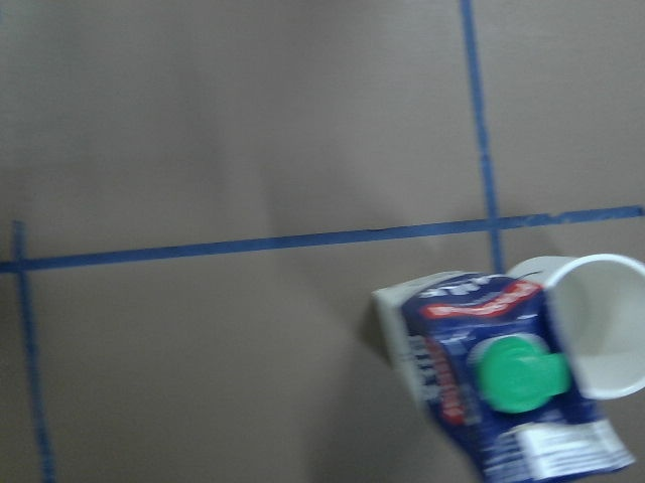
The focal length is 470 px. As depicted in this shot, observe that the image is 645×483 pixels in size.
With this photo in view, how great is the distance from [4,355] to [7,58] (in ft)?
0.815

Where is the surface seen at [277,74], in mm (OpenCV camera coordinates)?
(-38, -142, 393)

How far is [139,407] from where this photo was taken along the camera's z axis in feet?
1.286

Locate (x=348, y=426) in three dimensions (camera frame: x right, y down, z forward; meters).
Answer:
(0.021, 0.153, 0.394)

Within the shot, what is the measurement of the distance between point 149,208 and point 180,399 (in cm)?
16.2

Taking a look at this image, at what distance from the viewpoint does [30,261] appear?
1.279ft

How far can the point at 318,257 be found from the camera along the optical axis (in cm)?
39.2

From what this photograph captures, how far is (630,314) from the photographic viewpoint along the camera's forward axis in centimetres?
34.5

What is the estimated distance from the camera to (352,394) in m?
0.394

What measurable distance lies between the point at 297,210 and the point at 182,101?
13.3 centimetres

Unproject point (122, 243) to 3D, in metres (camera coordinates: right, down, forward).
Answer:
(-0.168, -0.001, 0.392)

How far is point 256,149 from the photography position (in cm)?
39.3

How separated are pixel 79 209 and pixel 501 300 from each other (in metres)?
0.334

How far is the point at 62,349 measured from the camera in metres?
0.390

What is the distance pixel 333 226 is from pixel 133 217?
0.548ft

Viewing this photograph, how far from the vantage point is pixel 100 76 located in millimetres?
390

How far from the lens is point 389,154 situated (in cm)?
39.4

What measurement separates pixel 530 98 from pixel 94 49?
1.206 feet
